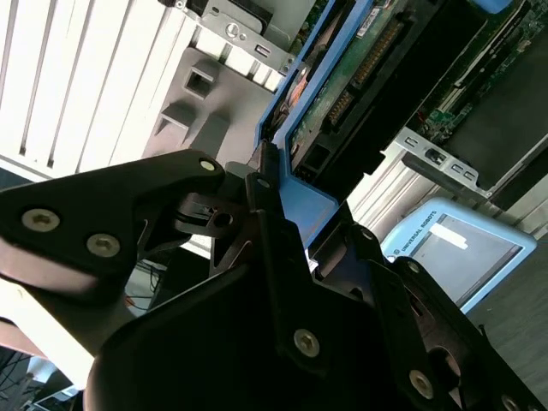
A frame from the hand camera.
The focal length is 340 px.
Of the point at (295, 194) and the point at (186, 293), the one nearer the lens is the point at (186, 293).
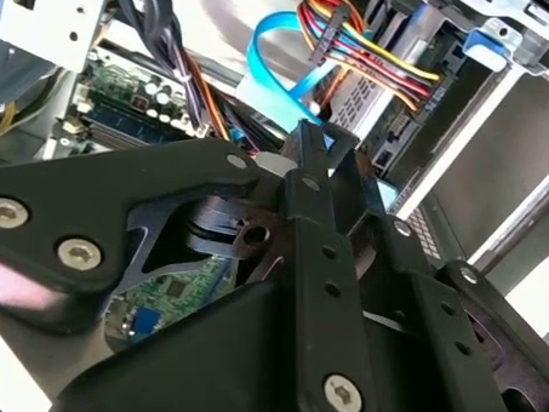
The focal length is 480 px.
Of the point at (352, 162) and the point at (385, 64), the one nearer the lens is the point at (352, 162).
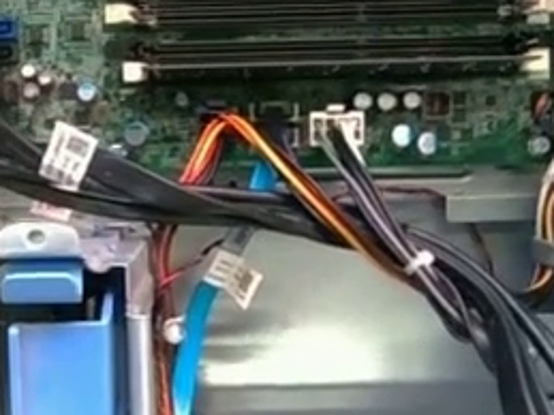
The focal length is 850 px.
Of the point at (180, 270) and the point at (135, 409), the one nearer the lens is the point at (135, 409).
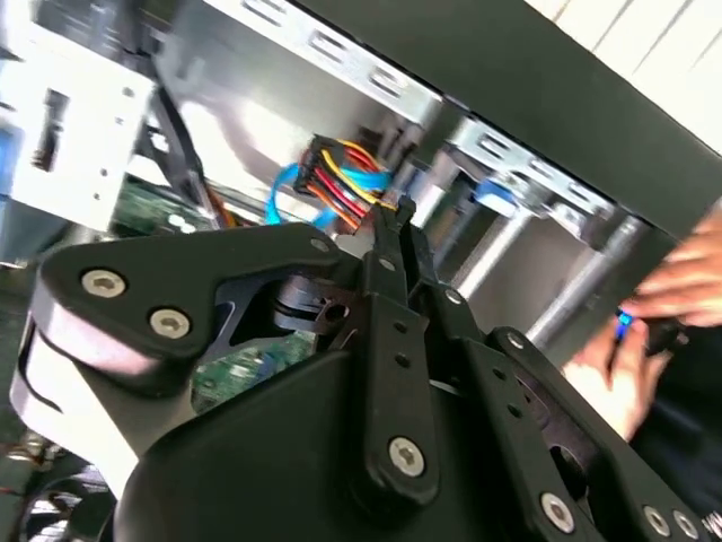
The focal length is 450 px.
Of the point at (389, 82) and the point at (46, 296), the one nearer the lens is the point at (46, 296).
